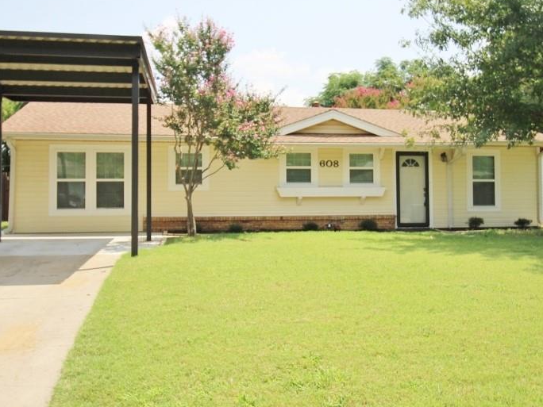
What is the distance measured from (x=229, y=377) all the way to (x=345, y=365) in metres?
0.79

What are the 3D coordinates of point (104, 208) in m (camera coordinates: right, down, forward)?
(-4.37, 0.12, 14.14)

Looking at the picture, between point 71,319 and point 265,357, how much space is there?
92.3 inches

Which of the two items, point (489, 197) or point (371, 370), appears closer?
point (371, 370)

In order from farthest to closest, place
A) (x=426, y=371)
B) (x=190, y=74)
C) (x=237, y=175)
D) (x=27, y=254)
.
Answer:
1. (x=237, y=175)
2. (x=190, y=74)
3. (x=27, y=254)
4. (x=426, y=371)

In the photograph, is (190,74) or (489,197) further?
(489,197)

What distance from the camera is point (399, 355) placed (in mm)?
3872

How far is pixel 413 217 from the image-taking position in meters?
15.9

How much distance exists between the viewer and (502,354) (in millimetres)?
3880

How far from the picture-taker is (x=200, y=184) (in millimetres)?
13788

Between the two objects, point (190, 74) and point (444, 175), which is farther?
point (444, 175)

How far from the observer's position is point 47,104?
54.1 feet

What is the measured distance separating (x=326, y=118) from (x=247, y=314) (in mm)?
10981

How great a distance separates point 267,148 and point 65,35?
5.92 metres

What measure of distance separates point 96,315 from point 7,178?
1936 centimetres

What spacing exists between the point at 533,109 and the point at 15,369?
39.3 feet

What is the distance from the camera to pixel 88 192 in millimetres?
14017

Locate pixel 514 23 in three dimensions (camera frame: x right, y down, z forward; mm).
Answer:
(5806, -4299, 12721)

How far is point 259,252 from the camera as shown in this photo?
955cm

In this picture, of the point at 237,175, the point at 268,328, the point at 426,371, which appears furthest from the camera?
the point at 237,175

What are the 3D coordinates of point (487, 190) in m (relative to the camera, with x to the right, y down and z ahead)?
(6.48, -0.41, 16.05)

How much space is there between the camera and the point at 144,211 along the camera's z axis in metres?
14.1

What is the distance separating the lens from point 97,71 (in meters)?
9.94
